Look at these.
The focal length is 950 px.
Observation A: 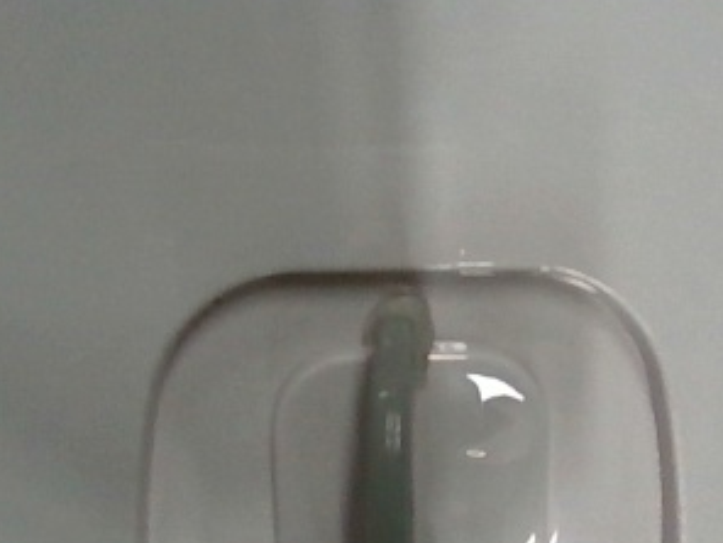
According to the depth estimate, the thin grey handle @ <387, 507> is 0.179 m from the camera.
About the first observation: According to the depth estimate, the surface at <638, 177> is 0.193 m from the camera.
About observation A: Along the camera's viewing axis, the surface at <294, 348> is 0.202 m out.
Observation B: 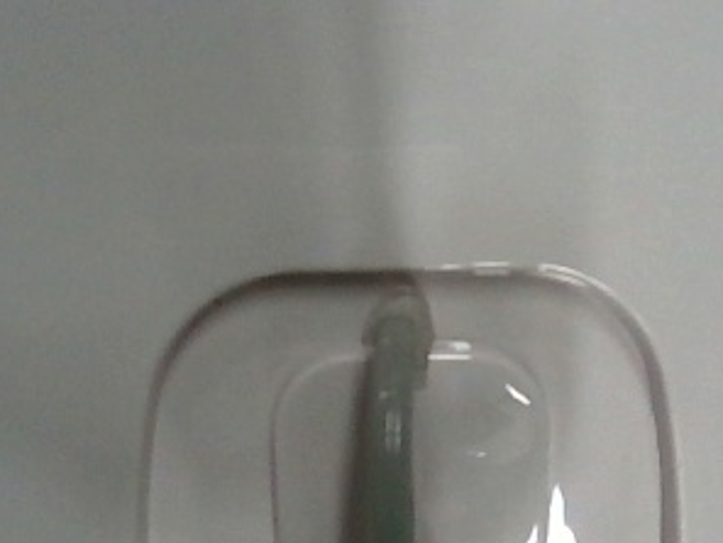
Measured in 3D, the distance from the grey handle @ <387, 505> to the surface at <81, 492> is 0.067 m.
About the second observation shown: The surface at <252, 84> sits 0.193 m from the camera.
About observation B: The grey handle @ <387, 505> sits 0.187 m from the camera.
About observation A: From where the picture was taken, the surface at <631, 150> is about 0.193 m away.
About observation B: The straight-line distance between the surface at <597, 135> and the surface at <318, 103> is 0.056 m.
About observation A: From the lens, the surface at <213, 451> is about 0.205 m away.
